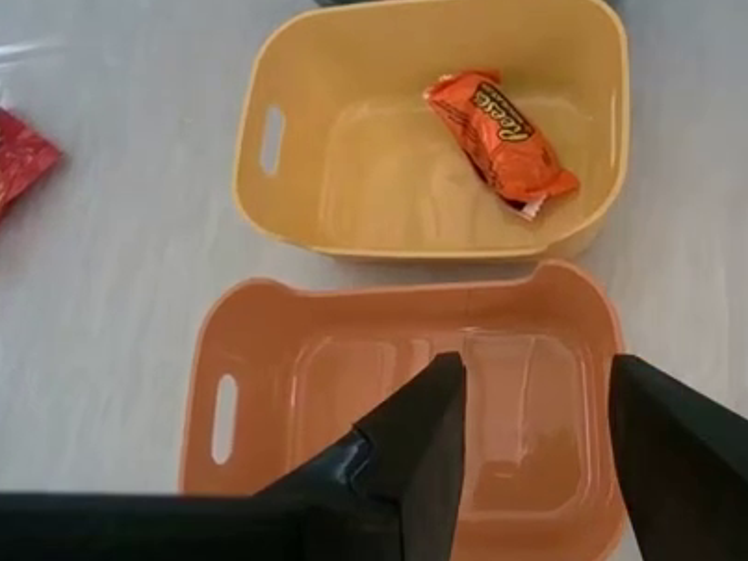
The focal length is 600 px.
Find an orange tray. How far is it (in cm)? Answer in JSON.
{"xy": [316, 352], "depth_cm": 26.9}
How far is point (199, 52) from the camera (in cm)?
34.6
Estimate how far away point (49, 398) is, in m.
0.302
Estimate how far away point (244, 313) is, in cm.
23.4
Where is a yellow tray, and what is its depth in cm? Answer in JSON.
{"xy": [361, 188], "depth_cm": 29.1}
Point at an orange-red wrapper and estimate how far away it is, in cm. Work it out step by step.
Location: (505, 145)
Endpoints: (453, 77), (544, 199)
Apparent size = √((544 − 453)² + (199 − 77)²) = 152 px
Physical size ≈ 6.8 cm
Distance from the camera = focal length × physical size ÷ apparent size = 600 × 6.8 ÷ 152 = 26.8 cm
